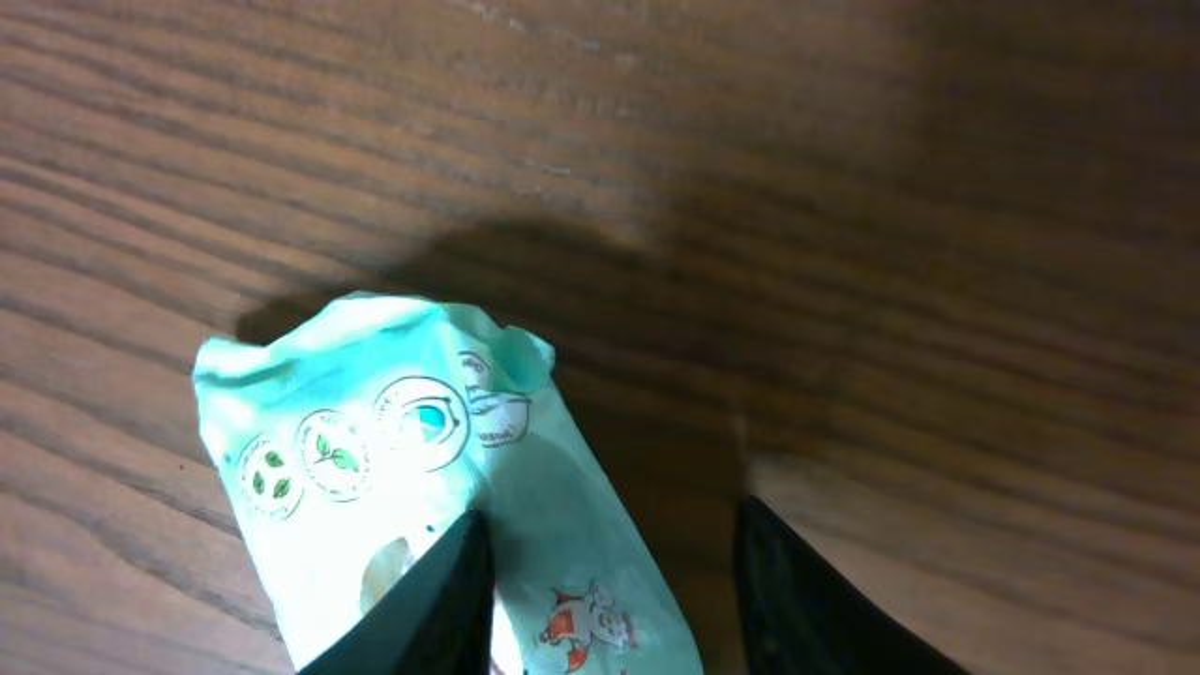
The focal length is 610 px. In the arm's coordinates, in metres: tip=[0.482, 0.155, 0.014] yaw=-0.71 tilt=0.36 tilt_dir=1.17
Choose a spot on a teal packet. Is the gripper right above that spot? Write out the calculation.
Teal packet: pixel (432, 490)
Spot straight below the gripper: (593, 556)
Error right in the picture ≈ -0.026 m
Error up in the picture ≈ 0.010 m
Picture right, in the arm's axes = (cos(yaw), sin(yaw)) = (cos(-0.71), sin(-0.71)) = (0.758, -0.652)
Picture up, in the arm's axes = (-sin(yaw), cos(yaw)) = (0.652, 0.758)
Move = error right × picture right + error up × picture up = -0.026 × (0.758, -0.652) + 0.010 × (0.652, 0.758) = (-0.013, 0.025) m
Goal = tip + move = (0.482, 0.155) + (-0.013, 0.025) = (0.469, 0.180) m
Length of the move = √((-0.013)² + 0.025²) = 0.028 m
Lined up (within 0.02 m)? 0.028 ≥ 0.02, so no
